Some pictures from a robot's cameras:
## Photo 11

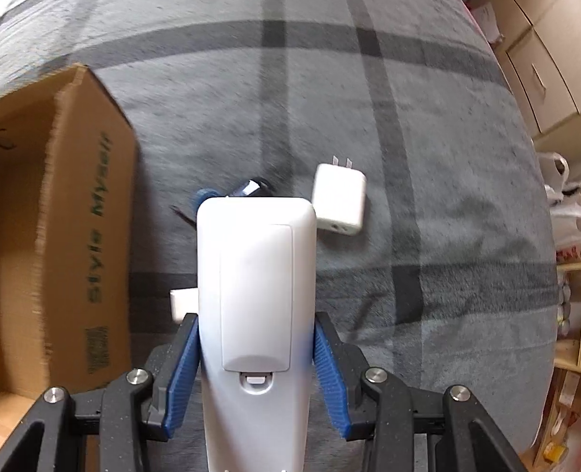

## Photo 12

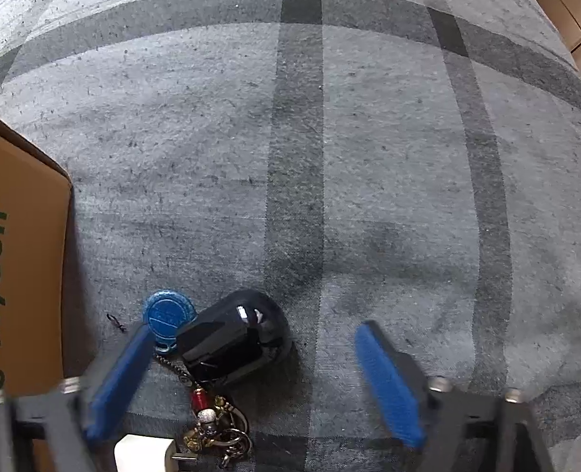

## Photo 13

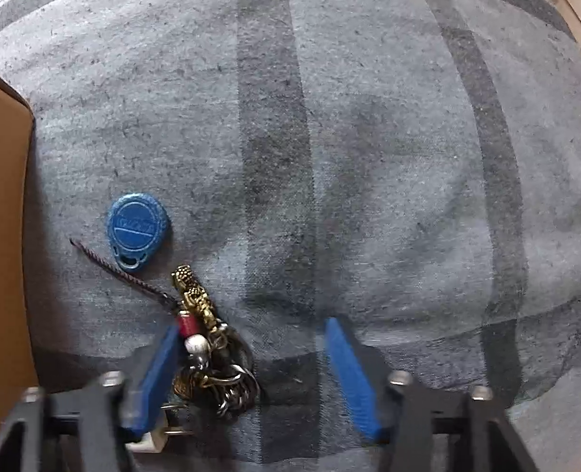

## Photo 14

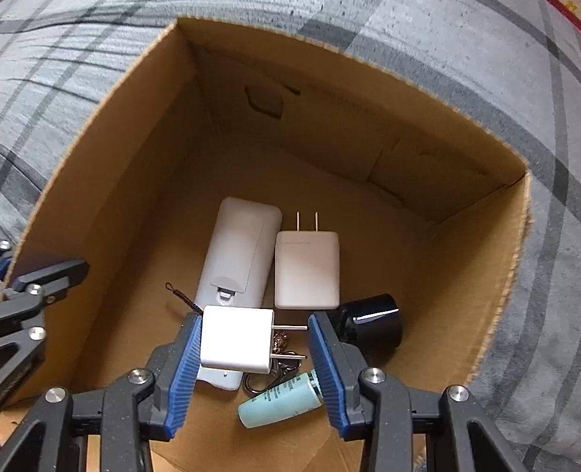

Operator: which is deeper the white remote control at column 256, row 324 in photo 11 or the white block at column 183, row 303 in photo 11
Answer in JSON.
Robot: {"estimate": "white block"}
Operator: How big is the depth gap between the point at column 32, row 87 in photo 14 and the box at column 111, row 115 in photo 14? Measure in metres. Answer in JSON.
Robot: {"estimate_m": 0.14}
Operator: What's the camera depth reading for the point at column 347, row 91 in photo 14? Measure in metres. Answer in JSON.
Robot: {"estimate_m": 0.14}
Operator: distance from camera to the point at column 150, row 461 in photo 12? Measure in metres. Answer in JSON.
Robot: {"estimate_m": 0.10}
